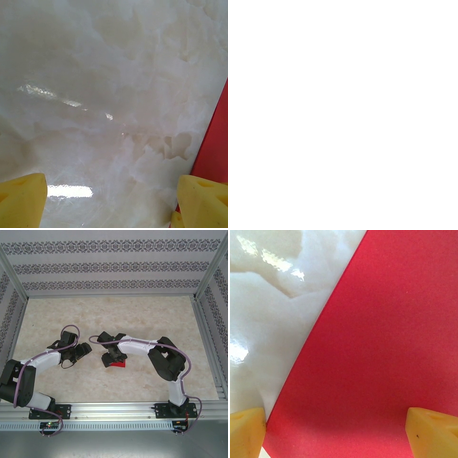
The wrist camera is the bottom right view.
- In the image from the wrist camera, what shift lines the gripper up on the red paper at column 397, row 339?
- 2.5 cm right; 4.1 cm up.
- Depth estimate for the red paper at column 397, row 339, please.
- 7.9 cm.
